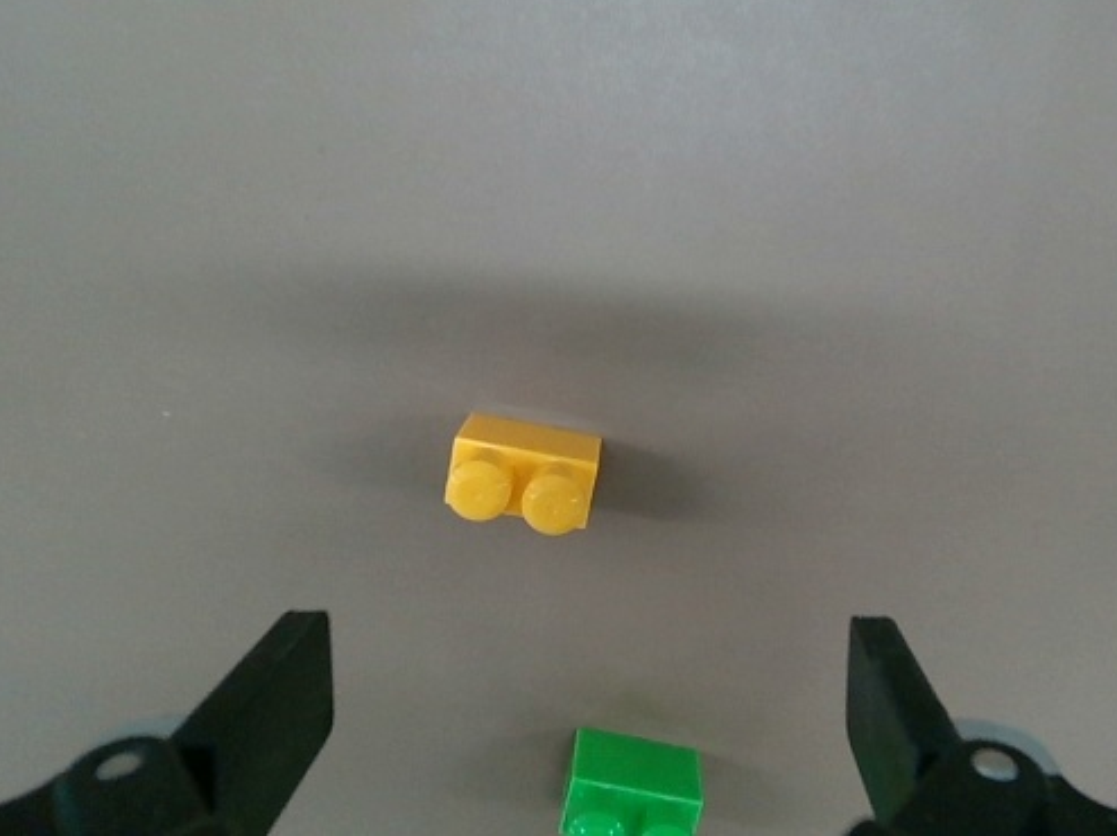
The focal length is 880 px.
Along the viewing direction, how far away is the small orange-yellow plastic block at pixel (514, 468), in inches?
14.7 in
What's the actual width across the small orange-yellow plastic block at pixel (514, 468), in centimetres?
4.3 cm
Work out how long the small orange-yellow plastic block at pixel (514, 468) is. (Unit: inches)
2.4 in
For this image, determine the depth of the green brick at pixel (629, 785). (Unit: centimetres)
40.7 cm
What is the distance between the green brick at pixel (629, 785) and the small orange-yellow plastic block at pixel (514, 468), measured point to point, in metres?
0.166 m
